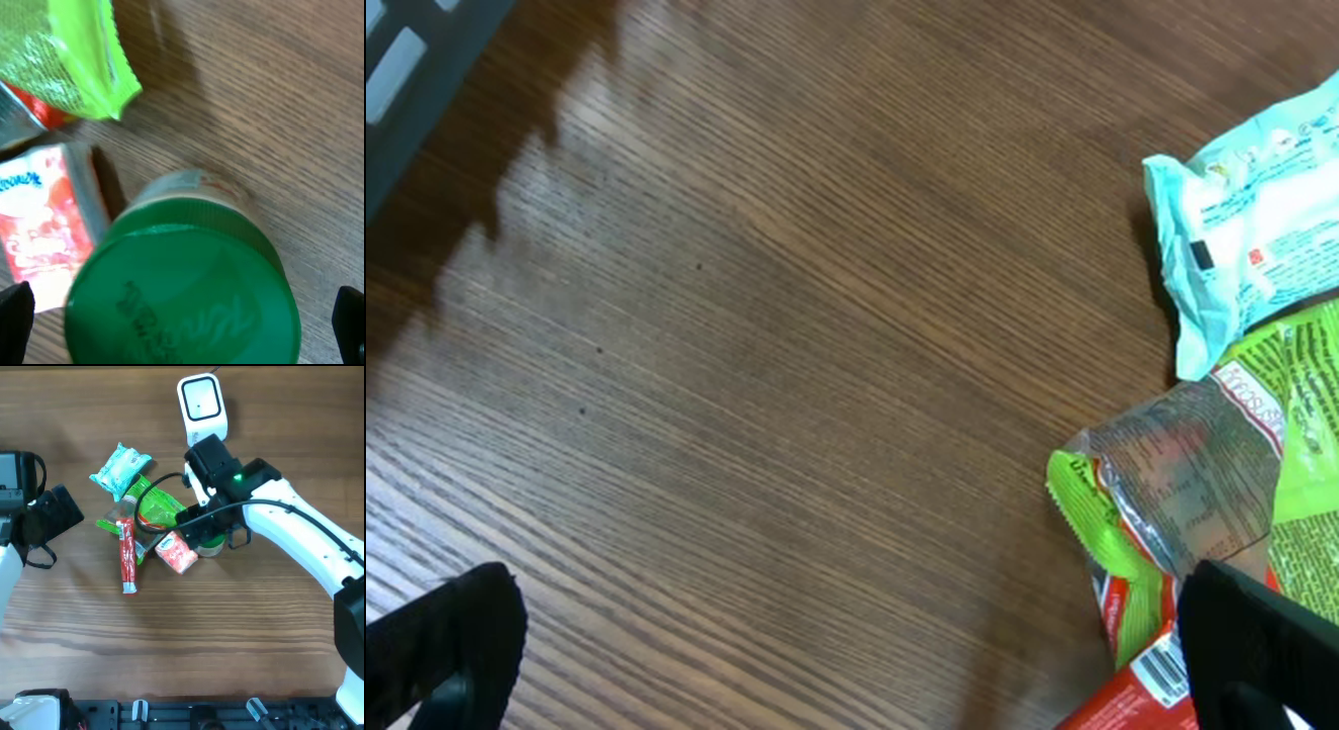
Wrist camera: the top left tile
> Relative to the hand, does the pink tissue pack located at column 35, row 228 fall on the left or right?
left
> Tell me whether the jaws would still fall short of the pink tissue pack located at column 35, row 228 once pushed 2 cm along their axis. True or false?
true
